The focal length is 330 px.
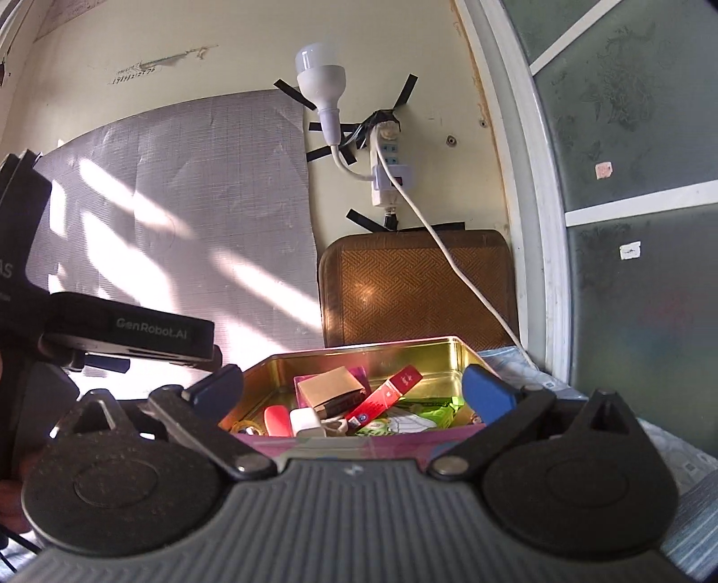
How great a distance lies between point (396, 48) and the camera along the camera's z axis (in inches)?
22.28

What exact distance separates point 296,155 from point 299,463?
22.57 inches

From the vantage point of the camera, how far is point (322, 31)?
0.552m

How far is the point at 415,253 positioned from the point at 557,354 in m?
0.300

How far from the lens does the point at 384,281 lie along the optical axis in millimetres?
551

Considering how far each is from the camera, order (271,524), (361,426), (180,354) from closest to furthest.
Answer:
(271,524), (180,354), (361,426)

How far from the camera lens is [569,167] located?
409 mm

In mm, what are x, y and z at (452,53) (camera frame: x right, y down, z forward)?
(221, -513, 575)

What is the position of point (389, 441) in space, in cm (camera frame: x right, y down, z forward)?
(2.6, 10.3, 21.0)

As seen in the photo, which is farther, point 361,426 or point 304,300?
point 304,300

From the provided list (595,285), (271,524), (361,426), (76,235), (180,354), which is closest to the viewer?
(271,524)

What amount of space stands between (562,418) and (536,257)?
1.861 ft

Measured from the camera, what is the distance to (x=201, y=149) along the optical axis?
0.537 m

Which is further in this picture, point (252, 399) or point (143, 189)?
point (143, 189)

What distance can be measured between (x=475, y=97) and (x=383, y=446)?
671mm

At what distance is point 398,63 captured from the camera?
22.35 inches

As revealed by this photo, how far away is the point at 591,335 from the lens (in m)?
0.410

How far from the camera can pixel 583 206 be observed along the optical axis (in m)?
0.394

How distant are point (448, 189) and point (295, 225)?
11.32 inches

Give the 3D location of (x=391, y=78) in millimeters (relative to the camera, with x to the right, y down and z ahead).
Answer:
(80, -416, 568)

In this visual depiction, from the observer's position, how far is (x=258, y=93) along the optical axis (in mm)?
545

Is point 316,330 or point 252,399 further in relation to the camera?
point 316,330

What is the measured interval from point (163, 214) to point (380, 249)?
1.309 feet
